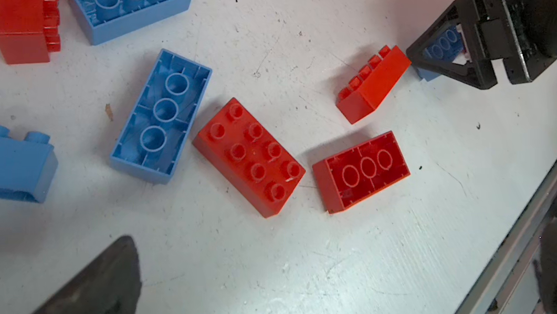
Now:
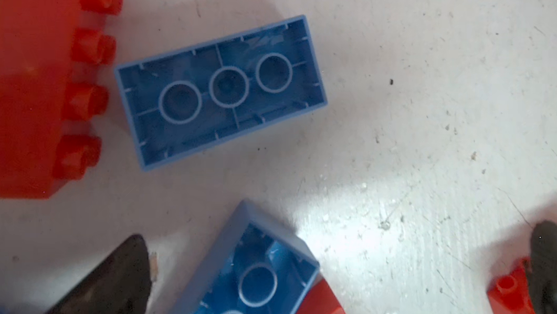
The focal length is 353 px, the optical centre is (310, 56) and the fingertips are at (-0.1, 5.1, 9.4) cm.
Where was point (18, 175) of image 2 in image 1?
[24, 18]
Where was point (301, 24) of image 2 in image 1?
out of view
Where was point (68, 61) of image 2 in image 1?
out of view
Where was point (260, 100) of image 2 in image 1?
out of view
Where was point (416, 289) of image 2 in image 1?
[289, 108]
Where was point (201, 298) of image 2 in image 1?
[143, 90]
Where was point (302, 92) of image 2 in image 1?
out of view
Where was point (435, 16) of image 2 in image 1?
out of view
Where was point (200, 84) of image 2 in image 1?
out of view
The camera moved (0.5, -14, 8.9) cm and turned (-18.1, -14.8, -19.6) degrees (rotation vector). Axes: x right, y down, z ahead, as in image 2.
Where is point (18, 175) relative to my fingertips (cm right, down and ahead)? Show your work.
Same point in image 1: (24, 18)
Lens distortion: small
Corrected for the turn = (24, 18) rotated by (18.1, 14.8, 19.6) degrees = (171, -165)
Disparity in y = -165 - 175 = -340 px
Pixels from centre = -165 - 56 = -221 px
Depth = (focal length · move down - pixels from centre · move ahead) / disparity = (353 · (-14) - (-221) · 8.9) / (-340) = (-4942 - (-1966.9)) / (-340) = -2975.1 / (-340) = 8.8 cm
Right of the camera ≈ -7.2 cm
Down from the camera ≈ 2.8 cm
From the fingertips = (right, down, depth) - fingertips = (-7.2, 2.8, 8.8) - (-0.1, 5.1, 9.4) = (-7.1, -2.3, -0.6) cm
Would the fingertips close on that exact spot? no
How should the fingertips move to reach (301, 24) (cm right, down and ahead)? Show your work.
Same point in image 1: out of view, so can't triangulate
Depth by eye ≈ 12.8 cm
Right of the camera = (x - centre x) · depth / focal length = (301 - 310) · 12.8 / 353 = -0.3 cm
Down from the camera = (y - centre y) · depth / focal length = (24 - 56) · 12.8 / 353 = -1.2 cm
From the fingertips = (right, down, depth) - fingertips = (-0.3, -1.2, 12.8) - (-0.1, 5.1, 9.4) = (-0.2, -6.3, 3.4) cm
Would the fingertips close on that exact spot? no
